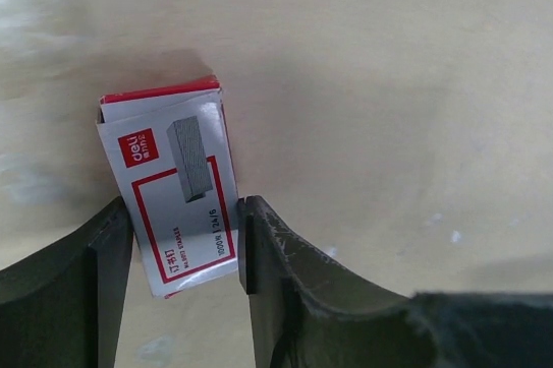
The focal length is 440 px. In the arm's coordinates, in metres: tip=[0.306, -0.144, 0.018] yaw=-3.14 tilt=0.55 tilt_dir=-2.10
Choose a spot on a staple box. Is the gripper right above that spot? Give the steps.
Staple box: pixel (168, 159)
Where the gripper would land: (191, 206)
Error right in the picture: about -0.009 m
Error up in the picture: about 0.023 m
Picture right, in the arm's axes = (cos(yaw), sin(yaw)) = (cos(-3.14), sin(-3.14)) = (-1.000, -0.002)
Picture up, in the arm's axes = (-sin(yaw), cos(yaw)) = (0.002, -1.000)
Move = error right * picture right + error up * picture up = -0.009 * (-1.000, -0.002) + 0.023 * (0.002, -1.000) = (0.009, -0.023) m
Goal = tip + move = (0.306, -0.144) + (0.009, -0.023) = (0.315, -0.167) m
Distance to move = sqrt(0.009^2 + (-0.023)^2) = 0.025 m
Lined up (within 0.02 m)? 0.025 >= 0.02, so no
